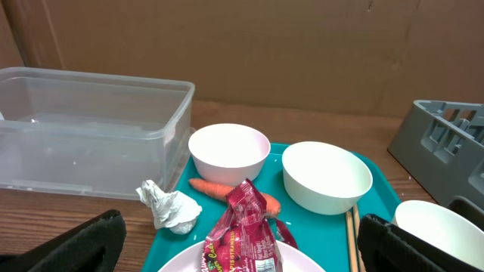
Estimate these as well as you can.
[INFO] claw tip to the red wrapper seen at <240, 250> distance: 147 mm.
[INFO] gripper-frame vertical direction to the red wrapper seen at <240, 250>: Down.
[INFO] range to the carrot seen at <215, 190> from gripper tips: 227 mm.
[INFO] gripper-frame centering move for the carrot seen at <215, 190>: 34 mm to the left / 129 mm down.
